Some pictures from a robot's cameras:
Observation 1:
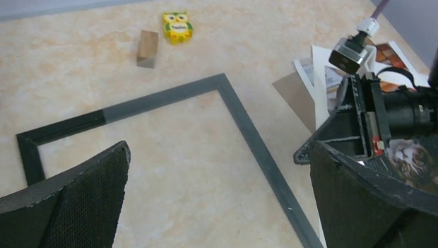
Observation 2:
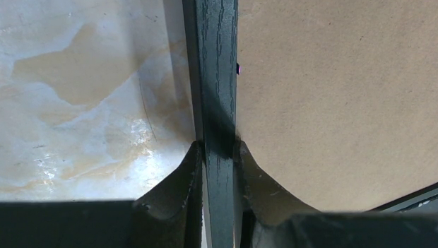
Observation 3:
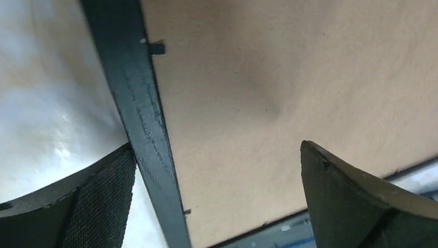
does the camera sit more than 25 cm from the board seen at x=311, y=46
no
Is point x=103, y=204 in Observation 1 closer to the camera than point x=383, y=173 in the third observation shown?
yes
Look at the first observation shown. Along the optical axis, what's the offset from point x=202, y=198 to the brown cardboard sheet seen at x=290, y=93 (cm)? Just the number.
12.4
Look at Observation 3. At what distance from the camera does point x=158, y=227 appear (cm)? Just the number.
22.3
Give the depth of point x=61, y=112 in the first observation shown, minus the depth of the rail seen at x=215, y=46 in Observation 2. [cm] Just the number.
35.5
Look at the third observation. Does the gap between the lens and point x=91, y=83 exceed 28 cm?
no
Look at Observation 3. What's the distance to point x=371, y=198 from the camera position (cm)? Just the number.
8.2
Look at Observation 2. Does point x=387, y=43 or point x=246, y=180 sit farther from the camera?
point x=387, y=43
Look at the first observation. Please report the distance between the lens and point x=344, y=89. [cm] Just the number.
35.8
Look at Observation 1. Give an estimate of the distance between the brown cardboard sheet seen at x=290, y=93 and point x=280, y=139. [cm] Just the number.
10.6
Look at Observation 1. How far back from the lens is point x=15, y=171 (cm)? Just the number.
41.5
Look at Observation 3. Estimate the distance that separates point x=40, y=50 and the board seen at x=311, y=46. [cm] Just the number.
10.9
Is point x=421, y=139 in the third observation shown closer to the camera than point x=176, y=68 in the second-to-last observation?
no
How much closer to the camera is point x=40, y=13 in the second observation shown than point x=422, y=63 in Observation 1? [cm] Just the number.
61.3
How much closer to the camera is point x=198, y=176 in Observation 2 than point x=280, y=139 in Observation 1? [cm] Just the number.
42.1
